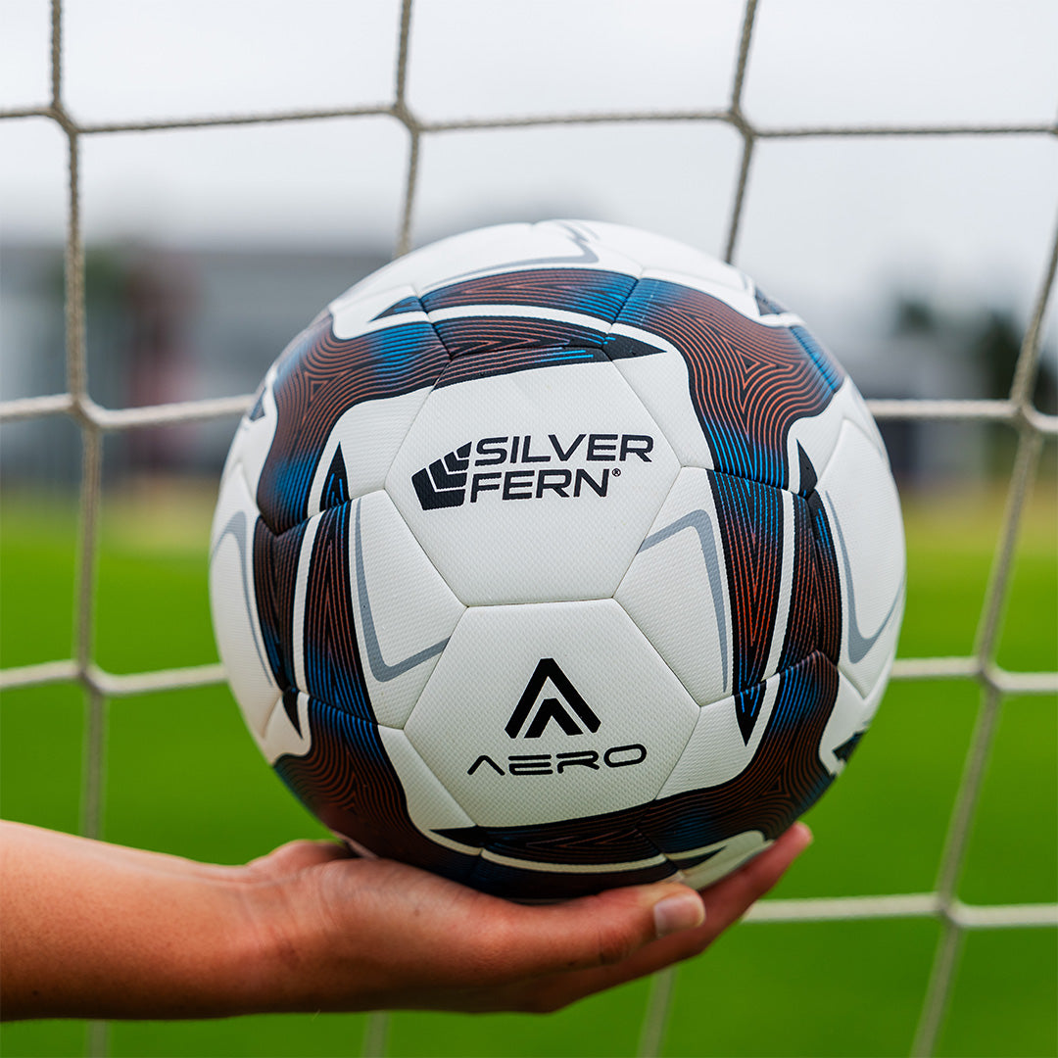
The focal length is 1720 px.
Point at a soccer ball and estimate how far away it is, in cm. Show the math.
Pixel: (558, 565)
Endpoints: (215, 523), (897, 607)
Apparent size = √((897 − 215)² + (607 − 523)²) = 687 px
Real size ≈ 21.8 cm
Distance = focal length × real size / apparent size = 1720 × 21.8 / 687 = 54.6 cm
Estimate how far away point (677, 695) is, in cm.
53.3
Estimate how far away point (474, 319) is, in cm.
55.3
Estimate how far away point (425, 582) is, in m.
0.53
